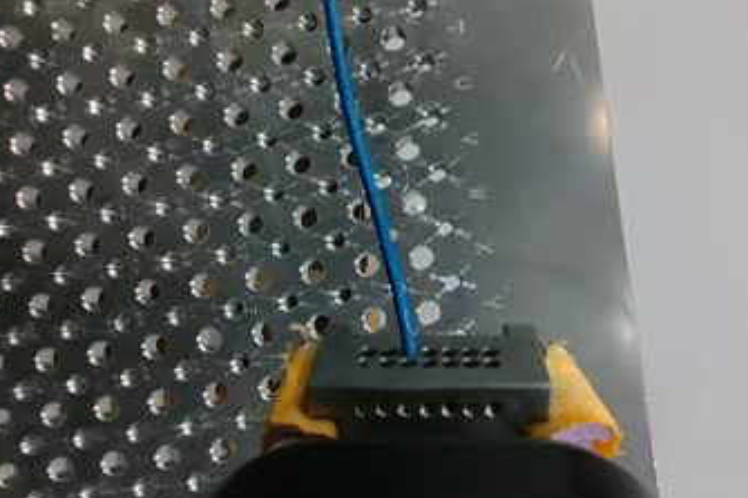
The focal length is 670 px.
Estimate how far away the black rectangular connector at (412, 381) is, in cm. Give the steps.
True size ≈ 4.1 cm
Edges: (308, 383), (547, 380)
Size in pixels = sqrt((547 - 308)^2 + (383 - 380)^2) = 239 px
Distance from the camera = focal length * true size / size in pixels = 670 * 4.1 / 239 = 11.5 cm
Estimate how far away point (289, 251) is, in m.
0.246
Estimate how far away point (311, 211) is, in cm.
24.5
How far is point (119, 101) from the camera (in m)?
0.249
